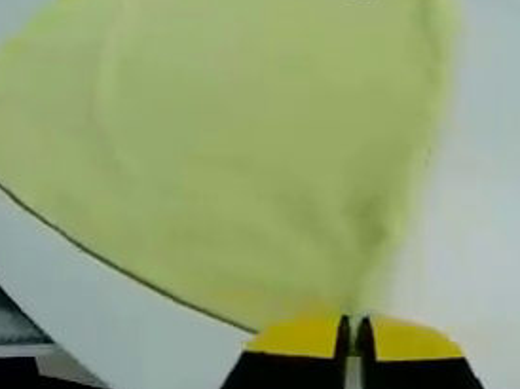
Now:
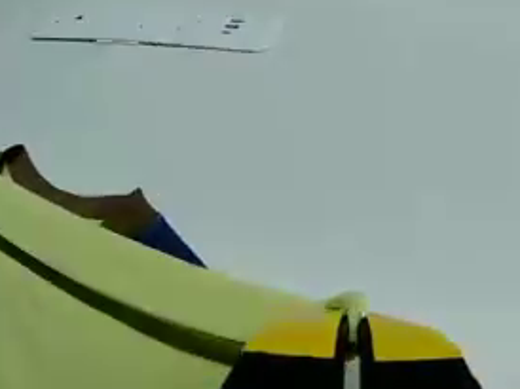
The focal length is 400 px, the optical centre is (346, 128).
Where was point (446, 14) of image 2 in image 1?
out of view
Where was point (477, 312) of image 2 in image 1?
out of view
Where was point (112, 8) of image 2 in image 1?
out of view
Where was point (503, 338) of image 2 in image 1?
out of view
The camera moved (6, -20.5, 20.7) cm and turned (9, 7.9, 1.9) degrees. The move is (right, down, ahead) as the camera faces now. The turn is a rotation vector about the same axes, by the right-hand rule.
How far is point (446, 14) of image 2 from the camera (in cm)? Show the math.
In image 1: out of view, so can't triangulate
Depth by eye ~ 33.3 cm
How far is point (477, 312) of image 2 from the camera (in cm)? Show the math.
In image 1: out of view, so can't triangulate
Depth by eye ~ 14.0 cm
